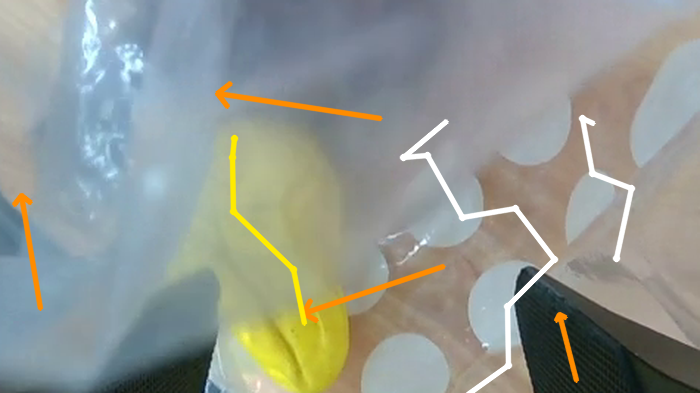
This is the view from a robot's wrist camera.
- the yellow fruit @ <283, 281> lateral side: left
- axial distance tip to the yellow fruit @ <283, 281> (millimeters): 24
